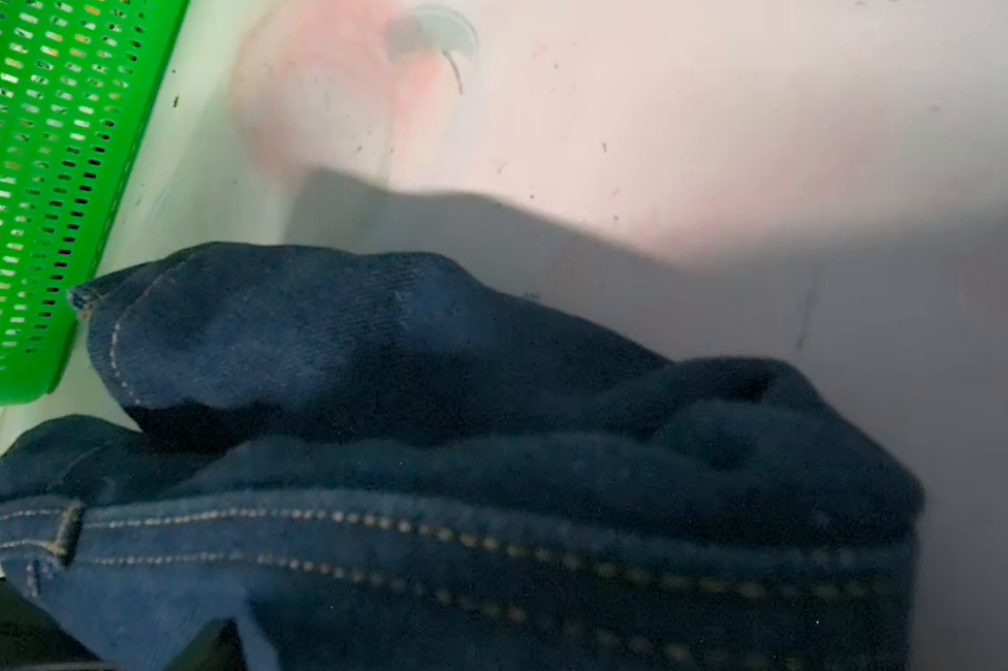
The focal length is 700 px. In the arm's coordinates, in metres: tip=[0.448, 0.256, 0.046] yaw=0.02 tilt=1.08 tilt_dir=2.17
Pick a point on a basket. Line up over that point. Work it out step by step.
Basket: pixel (21, 86)
Spot straight below the gripper: (505, 647)
Error right in the picture ≈ -0.306 m
Error up in the picture ≈ 0.208 m
Picture right, in the arm's axes = (cos(yaw), sin(yaw)) = (cos(0.02), sin(0.02)) = (1.000, 0.020)
Picture up, in the arm's axes = (-sin(yaw), cos(yaw)) = (-0.020, 1.000)
Move = error right × picture right + error up × picture up = -0.306 × (1.000, 0.020) + 0.208 × (-0.020, 1.000) = (-0.310, 0.202) m
New position = tip + move = (0.448, 0.256) + (-0.310, 0.202) = (0.138, 0.458) m
Distance to move = √((-0.310)² + 0.202²) = 0.370 m
Lined up already (within 0.02 m)? 0.370 ≥ 0.02, so no
